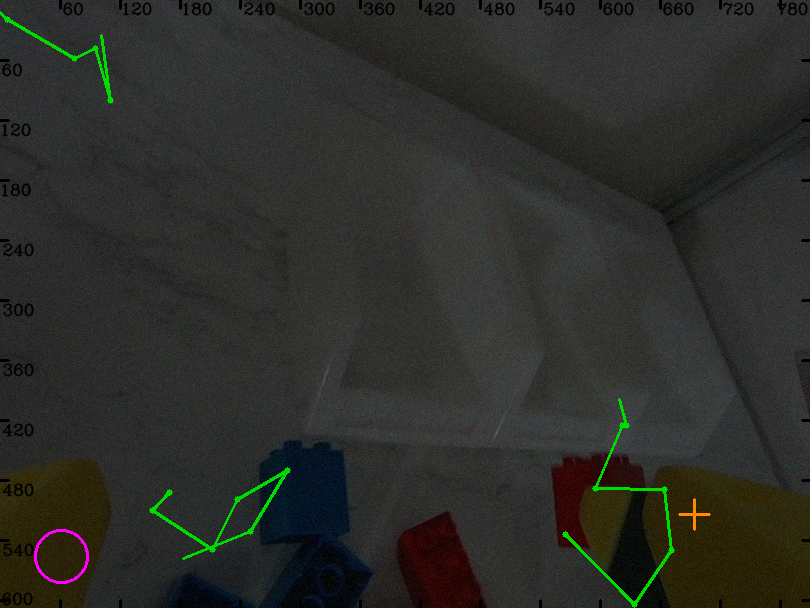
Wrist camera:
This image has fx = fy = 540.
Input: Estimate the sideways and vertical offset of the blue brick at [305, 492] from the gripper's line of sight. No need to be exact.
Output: 32 millimeters left / 112 millimeters down
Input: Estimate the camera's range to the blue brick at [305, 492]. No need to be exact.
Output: 241 millimeters
